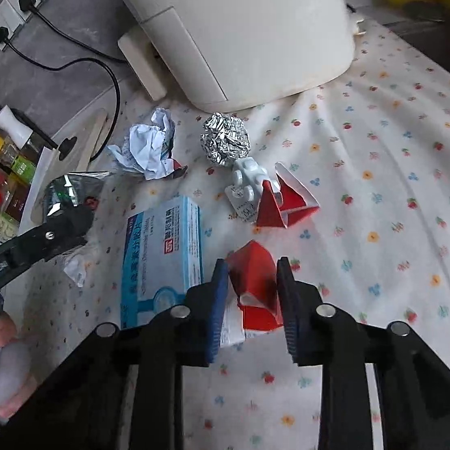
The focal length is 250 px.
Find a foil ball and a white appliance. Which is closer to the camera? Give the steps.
Foil ball: pixel (225, 139), depth ≈ 19.2 cm
White appliance: pixel (234, 11), depth ≈ 15.8 cm
Depths: 15.8 < 19.2
Answer: white appliance
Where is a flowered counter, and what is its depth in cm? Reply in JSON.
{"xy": [433, 206], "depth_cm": 13.3}
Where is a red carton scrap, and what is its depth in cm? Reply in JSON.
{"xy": [254, 287], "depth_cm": 10.8}
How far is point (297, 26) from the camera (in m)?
0.17
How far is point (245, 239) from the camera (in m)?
0.18
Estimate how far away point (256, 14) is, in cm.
16.2
